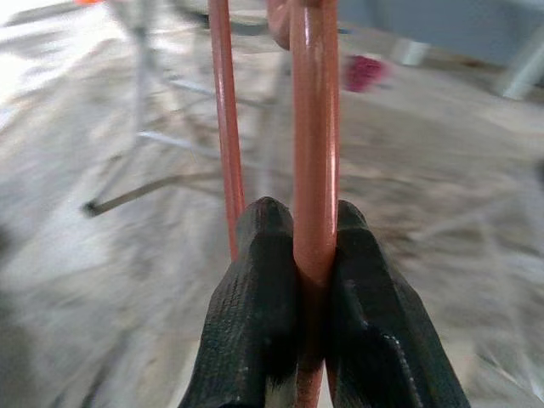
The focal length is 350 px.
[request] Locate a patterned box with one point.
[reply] The camera can't see the patterned box from here.
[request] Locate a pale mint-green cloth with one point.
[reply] I can't find the pale mint-green cloth in this picture.
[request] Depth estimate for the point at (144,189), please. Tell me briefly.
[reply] In camera coordinates, the point at (144,189) has a depth of 92.3 centimeters.
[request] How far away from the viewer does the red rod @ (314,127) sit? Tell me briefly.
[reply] The distance between the lens and the red rod @ (314,127) is 6.2 centimeters.
